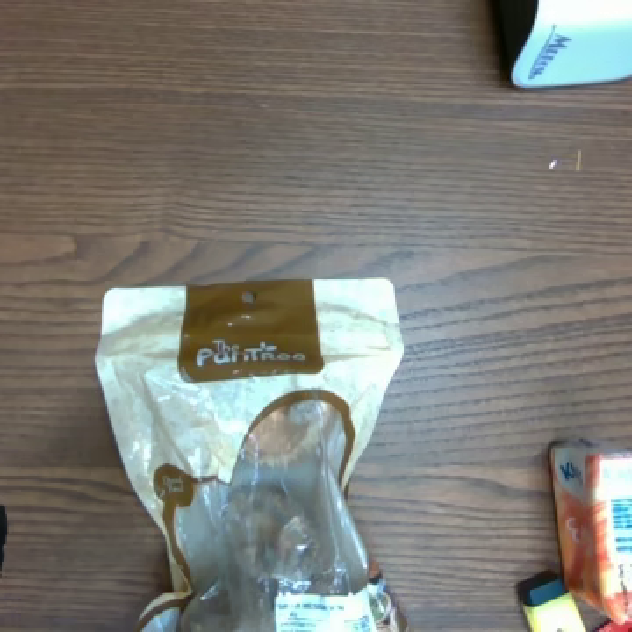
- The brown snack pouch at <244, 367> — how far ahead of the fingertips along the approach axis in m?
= 0.165
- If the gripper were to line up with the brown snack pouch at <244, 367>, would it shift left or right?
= left
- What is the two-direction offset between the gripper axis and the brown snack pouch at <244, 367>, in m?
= left: 0.028; down: 0.071
